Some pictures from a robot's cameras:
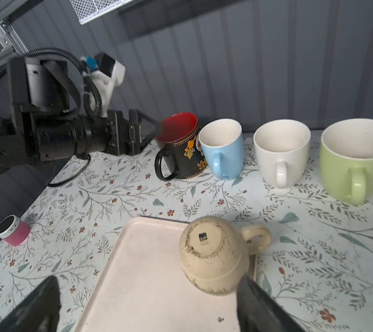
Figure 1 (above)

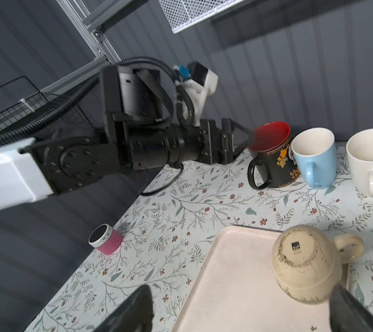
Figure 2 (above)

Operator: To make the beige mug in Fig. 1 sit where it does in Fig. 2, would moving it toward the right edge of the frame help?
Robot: Yes.
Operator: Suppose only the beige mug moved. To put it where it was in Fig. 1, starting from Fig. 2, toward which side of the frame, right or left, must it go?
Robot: Left.
